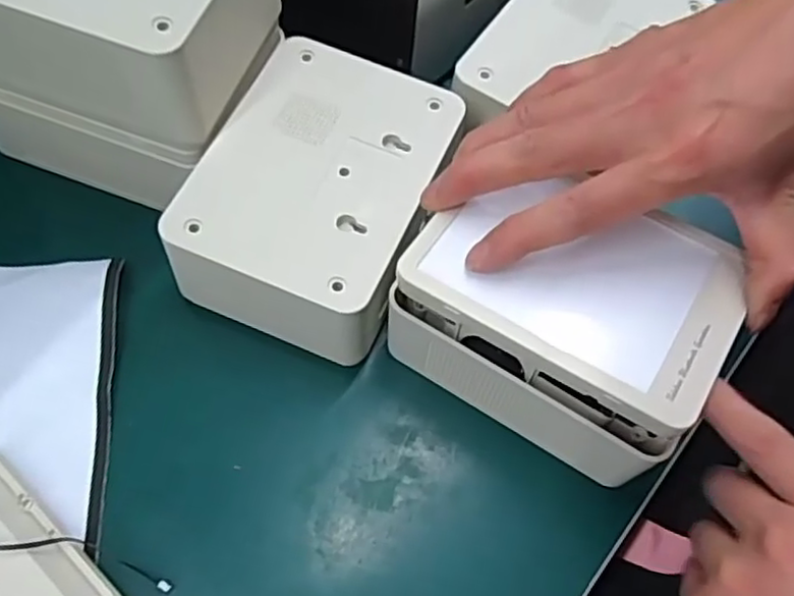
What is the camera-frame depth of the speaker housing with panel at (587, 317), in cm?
32.3
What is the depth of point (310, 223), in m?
0.318
